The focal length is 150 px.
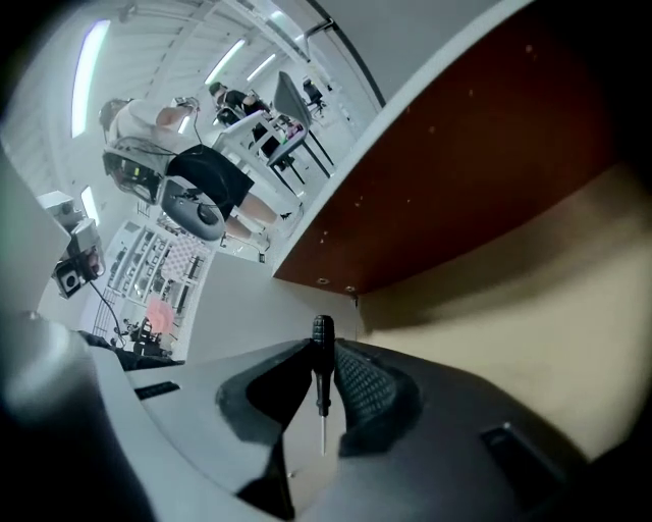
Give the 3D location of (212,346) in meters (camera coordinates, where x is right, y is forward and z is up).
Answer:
(-0.092, 0.100, -0.068)

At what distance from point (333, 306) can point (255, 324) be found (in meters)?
0.079

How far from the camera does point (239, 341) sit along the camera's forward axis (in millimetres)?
112

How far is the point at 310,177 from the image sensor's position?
139.6 centimetres

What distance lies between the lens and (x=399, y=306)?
0.396 feet

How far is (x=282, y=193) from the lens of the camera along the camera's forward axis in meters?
1.101

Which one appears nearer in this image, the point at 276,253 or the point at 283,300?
the point at 283,300

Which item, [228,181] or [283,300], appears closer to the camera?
[283,300]

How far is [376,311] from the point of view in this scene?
0.142 metres

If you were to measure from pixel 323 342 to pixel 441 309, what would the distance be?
86 millimetres

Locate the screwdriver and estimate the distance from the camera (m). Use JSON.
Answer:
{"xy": [322, 343], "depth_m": 0.103}

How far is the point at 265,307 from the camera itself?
0.433 ft

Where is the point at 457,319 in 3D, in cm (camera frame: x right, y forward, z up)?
(8.5, 7.8, -3.6)

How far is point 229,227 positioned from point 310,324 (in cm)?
112.0

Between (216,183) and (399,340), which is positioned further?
(216,183)

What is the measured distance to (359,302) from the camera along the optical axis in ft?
0.544

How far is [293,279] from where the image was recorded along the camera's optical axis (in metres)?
0.142

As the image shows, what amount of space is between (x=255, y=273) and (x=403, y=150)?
5.64 inches
